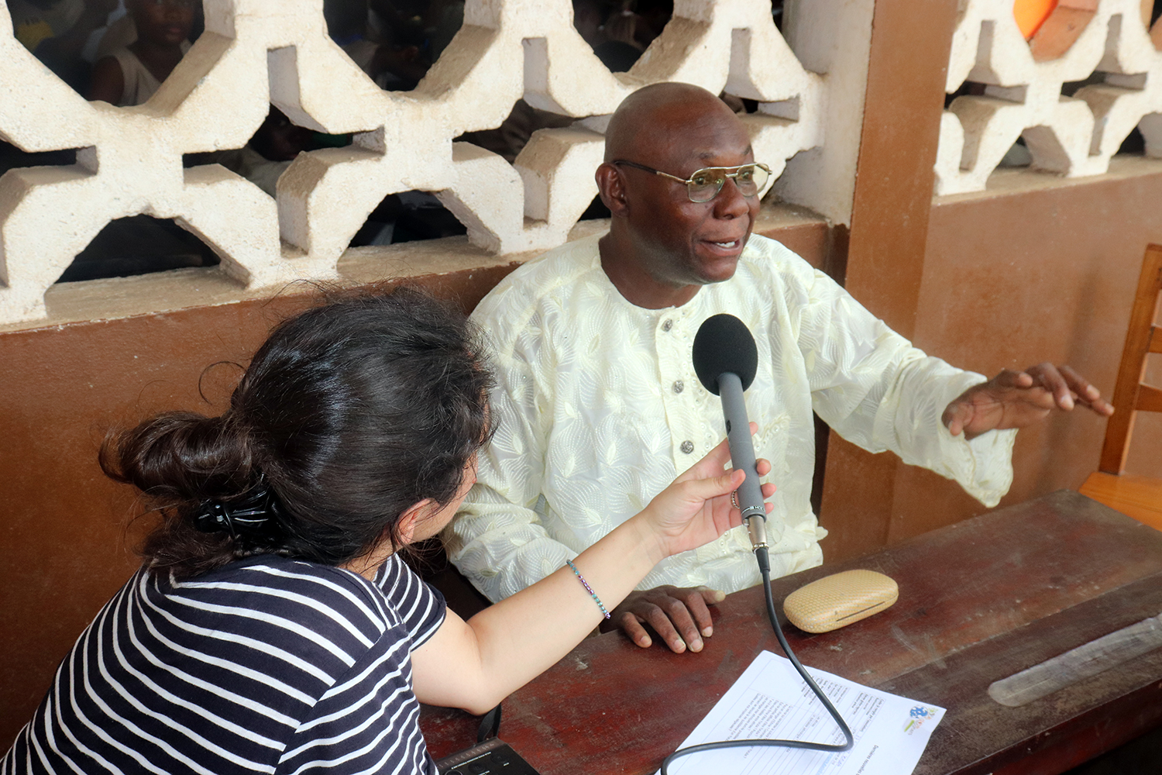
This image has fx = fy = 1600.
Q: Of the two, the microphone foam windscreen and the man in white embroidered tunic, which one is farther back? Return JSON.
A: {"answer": "man in white embroidered tunic"}
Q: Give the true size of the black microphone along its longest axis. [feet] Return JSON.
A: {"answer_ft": 0.8}
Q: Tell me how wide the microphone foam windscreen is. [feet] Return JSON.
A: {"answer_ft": 0.2}
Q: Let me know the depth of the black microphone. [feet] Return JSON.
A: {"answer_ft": 5.0}
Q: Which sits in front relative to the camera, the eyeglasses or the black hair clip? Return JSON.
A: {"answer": "black hair clip"}
